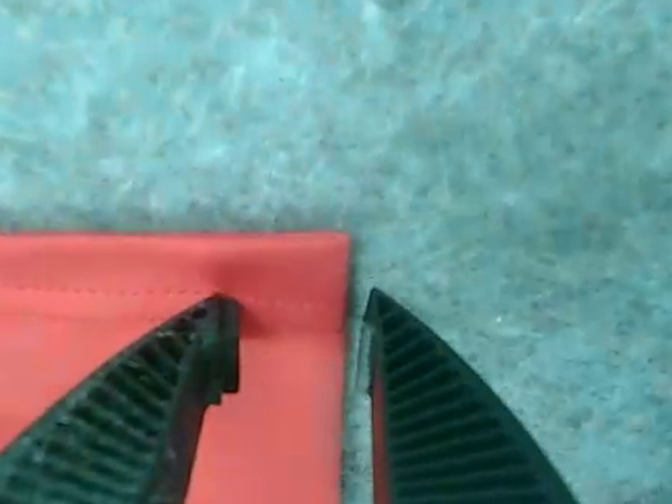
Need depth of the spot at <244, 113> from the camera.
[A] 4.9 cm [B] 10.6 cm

B

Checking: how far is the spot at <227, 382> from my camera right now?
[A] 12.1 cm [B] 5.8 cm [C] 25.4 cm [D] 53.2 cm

A

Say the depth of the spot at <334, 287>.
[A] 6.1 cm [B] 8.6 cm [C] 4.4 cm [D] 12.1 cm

D

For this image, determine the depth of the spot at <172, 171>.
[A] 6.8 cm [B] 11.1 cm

B

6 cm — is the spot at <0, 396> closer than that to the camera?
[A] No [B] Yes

A

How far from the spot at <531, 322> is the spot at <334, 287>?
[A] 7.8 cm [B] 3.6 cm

B

